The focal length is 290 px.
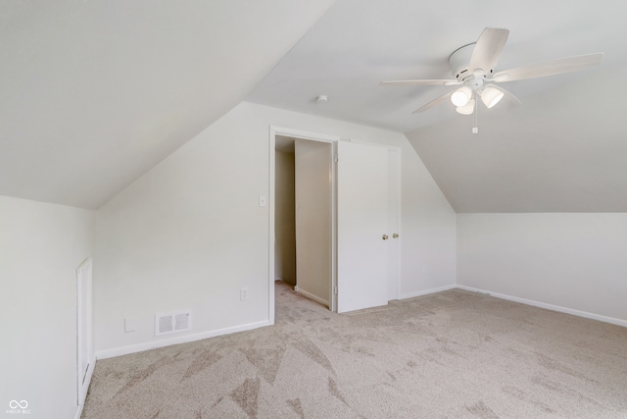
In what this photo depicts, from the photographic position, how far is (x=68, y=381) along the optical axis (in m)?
1.30

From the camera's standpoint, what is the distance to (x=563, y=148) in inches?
114

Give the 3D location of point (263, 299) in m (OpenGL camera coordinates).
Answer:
(-0.51, -0.91, -2.94)

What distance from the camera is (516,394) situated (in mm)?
1827

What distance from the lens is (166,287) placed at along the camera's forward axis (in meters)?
2.50

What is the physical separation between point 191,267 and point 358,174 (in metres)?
2.10

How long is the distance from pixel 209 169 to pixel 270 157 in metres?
0.64

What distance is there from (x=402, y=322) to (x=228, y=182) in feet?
7.55

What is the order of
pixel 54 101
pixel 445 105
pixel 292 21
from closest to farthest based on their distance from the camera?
pixel 54 101, pixel 292 21, pixel 445 105

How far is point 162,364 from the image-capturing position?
217 cm

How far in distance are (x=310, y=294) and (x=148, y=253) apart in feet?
7.16

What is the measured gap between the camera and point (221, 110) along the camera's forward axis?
2.31m

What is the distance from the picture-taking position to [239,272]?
2828 millimetres

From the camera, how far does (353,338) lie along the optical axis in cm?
265

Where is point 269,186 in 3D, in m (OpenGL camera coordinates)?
(-0.45, 0.23, -3.00)

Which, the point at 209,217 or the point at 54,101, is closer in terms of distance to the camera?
the point at 54,101

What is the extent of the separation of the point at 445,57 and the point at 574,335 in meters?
2.84

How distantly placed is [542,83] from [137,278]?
12.4 ft

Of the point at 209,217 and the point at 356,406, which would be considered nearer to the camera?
the point at 356,406

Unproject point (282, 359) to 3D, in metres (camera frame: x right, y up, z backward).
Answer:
(-0.24, -1.16, -2.24)

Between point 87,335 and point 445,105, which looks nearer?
point 87,335

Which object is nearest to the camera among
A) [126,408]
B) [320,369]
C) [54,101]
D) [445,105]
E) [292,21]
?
[54,101]

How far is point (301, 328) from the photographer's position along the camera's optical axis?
9.40 feet
